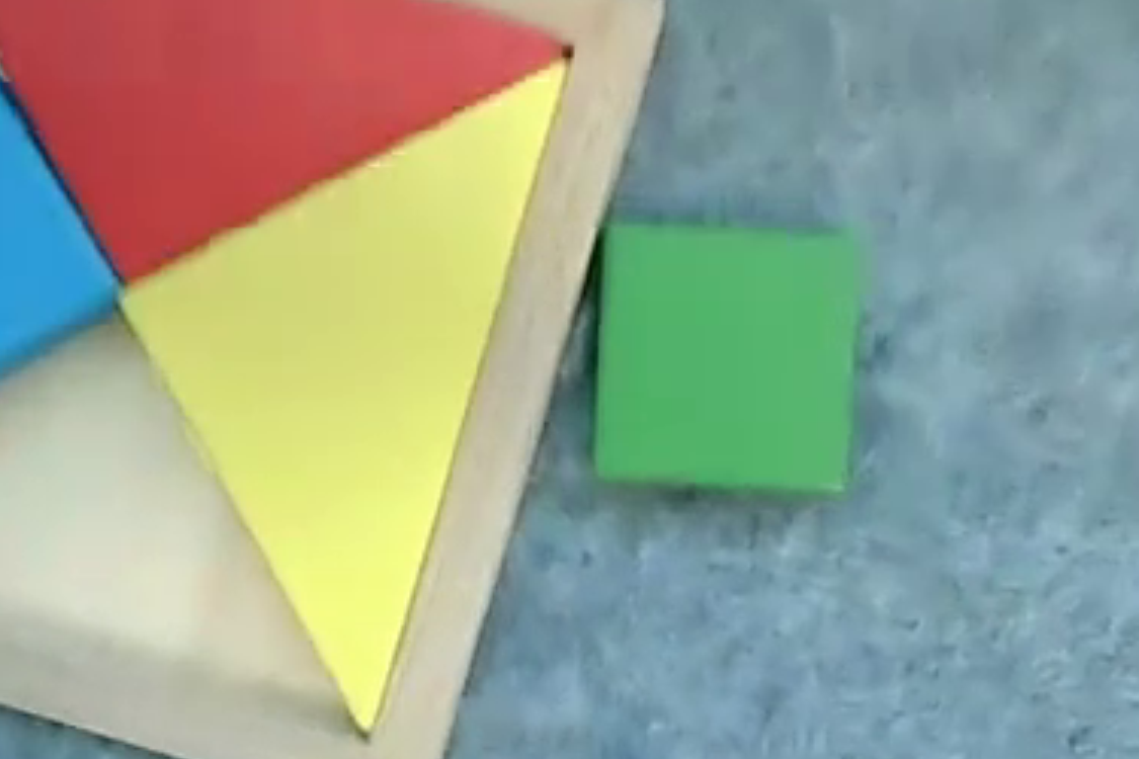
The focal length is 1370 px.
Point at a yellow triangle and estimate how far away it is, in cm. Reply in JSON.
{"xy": [314, 341], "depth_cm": 18.8}
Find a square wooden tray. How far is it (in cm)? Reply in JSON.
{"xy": [34, 554], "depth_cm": 19.5}
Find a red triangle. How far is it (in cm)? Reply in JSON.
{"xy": [205, 68], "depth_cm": 18.4}
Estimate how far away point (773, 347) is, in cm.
18.8
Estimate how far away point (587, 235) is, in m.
0.188
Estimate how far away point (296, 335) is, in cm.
18.8
